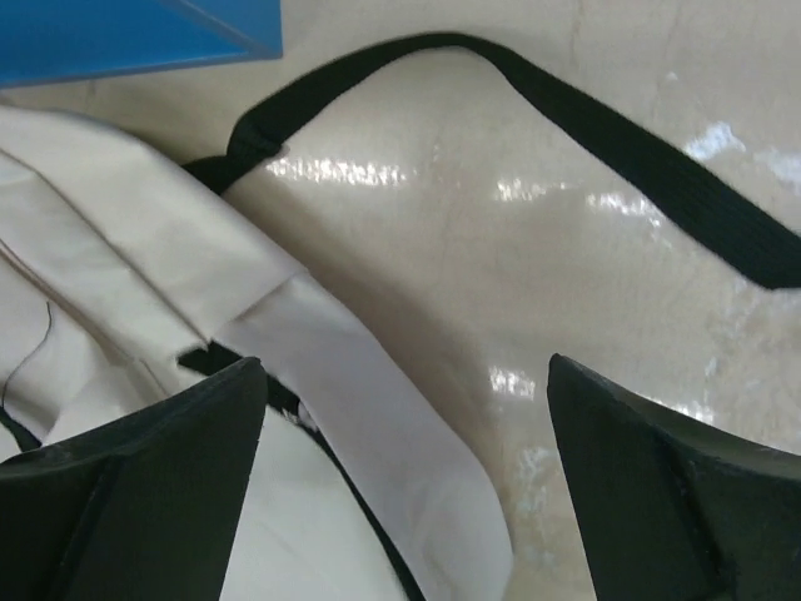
Operator: how much left or right till im lined up with the black strap @ column 601, row 150
Tell me briefly.
Robot: 89 mm to the right.
Operator: Say whether the bag @ column 351, row 413 is left of the gripper. Write 1 for yes and 0 for no.
Robot: 1
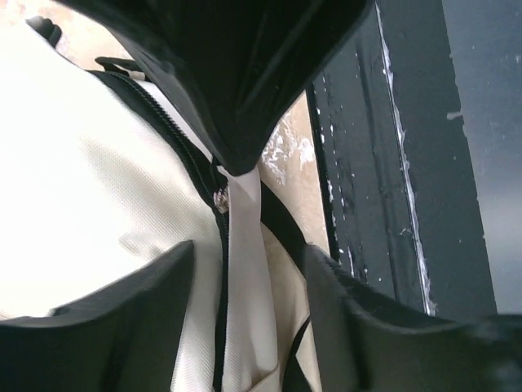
Operator: how much left or right till im lined up with the slider @ column 218, row 198
Tell me briefly.
Robot: 14 mm to the left.
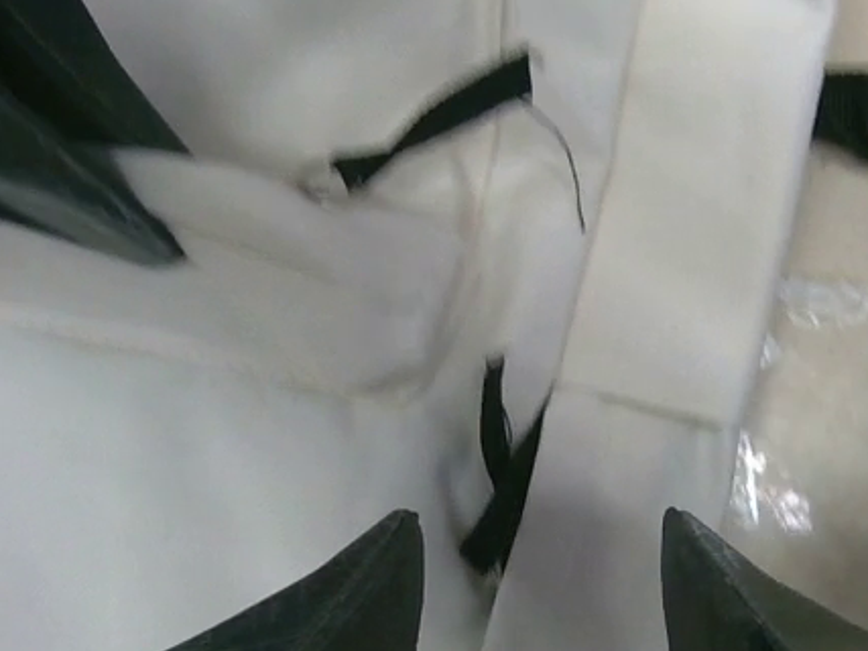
Operator: how much left or right till im lined up with the bag @ column 696, row 298
Tell me briefly.
Robot: 36 mm to the right.
